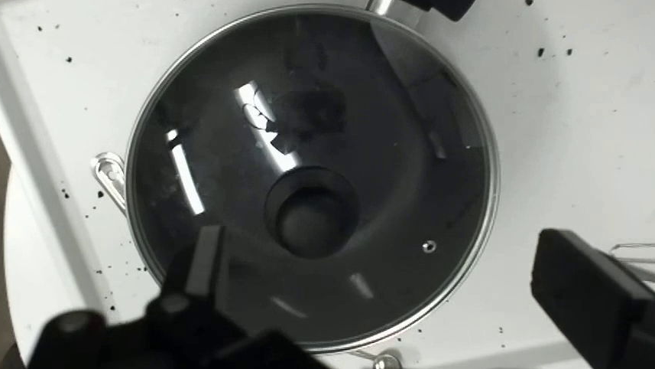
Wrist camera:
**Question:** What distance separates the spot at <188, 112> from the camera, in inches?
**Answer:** Around 15.2 in.

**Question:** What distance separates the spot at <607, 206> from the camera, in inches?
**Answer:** Around 20.9 in.

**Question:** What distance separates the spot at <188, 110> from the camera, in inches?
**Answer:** Around 15.2 in.

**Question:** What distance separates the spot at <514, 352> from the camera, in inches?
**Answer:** Around 22.7 in.

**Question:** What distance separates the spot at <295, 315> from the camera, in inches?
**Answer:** Around 16.4 in.

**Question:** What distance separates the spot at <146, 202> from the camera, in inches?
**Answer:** Around 15.7 in.

